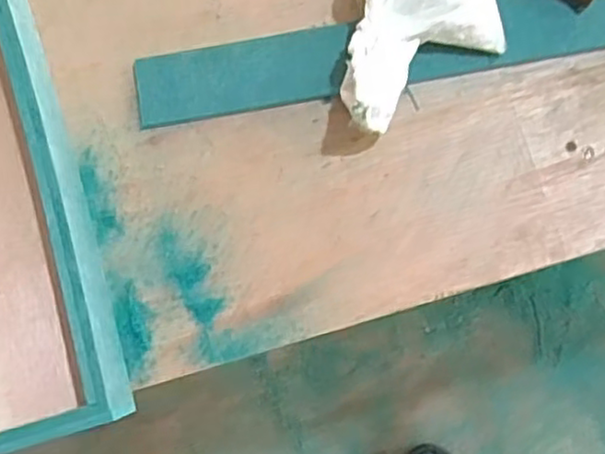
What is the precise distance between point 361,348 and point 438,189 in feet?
2.591

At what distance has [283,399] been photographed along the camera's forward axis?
124.7 cm

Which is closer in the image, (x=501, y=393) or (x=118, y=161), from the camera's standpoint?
(x=118, y=161)

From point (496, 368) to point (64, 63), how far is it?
966 mm

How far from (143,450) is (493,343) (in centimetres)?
63.6

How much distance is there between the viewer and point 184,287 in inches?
18.85

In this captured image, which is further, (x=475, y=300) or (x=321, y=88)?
(x=475, y=300)

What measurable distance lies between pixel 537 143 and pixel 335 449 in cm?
87.8

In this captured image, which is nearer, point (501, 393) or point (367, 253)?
point (367, 253)

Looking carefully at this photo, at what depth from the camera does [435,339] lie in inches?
48.22

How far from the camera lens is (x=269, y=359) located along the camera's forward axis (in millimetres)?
1248

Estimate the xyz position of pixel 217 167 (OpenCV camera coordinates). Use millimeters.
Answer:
(-59, -42, 489)

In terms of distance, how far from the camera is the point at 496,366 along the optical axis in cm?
123.5

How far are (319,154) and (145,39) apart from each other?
15.4 cm

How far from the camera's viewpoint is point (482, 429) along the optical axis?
4.005 ft

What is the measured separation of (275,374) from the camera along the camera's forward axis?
124.9 centimetres

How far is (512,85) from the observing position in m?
0.489

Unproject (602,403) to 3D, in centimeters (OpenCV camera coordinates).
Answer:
(52.0, 30.6, 121.8)

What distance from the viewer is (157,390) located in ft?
4.018

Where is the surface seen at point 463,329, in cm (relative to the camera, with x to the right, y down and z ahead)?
(28.2, 17.9, 123.0)
